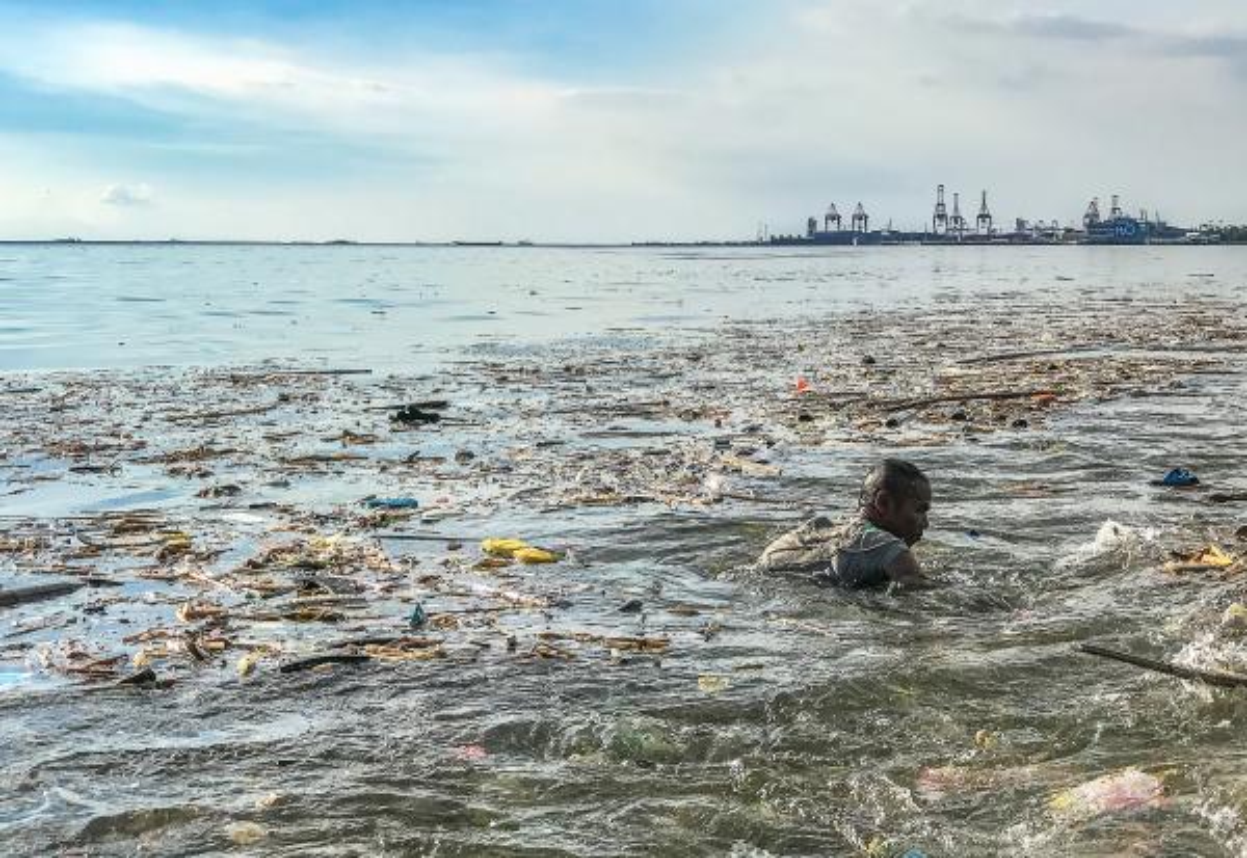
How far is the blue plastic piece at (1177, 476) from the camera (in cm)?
1180.5
